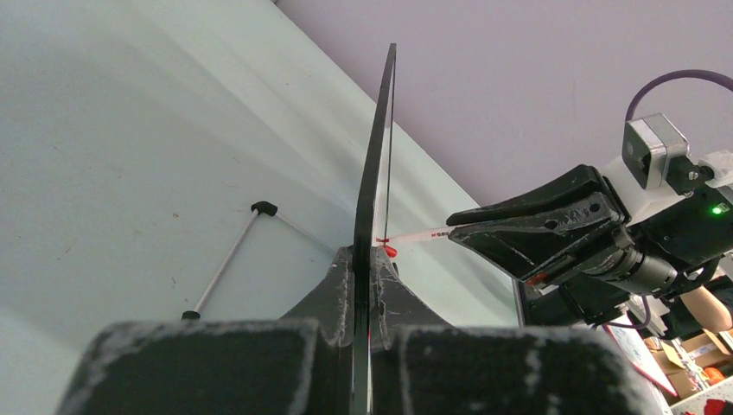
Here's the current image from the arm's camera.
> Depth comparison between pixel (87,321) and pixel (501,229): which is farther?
pixel (501,229)
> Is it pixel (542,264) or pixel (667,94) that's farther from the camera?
pixel (667,94)
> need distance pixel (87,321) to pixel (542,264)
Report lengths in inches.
approx. 12.8 inches
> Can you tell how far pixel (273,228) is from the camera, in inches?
approx. 13.8 inches
